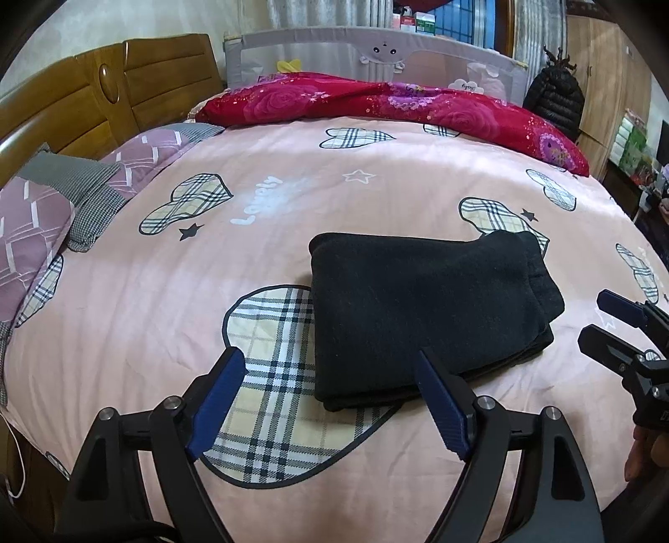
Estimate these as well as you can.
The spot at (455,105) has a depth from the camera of 63.8 cm.
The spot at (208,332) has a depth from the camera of 23.8 cm.
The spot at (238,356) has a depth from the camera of 10.9 cm.
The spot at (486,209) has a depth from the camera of 37.8 cm.
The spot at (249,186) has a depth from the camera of 43.4 cm.
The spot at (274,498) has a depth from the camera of 13.6 cm.
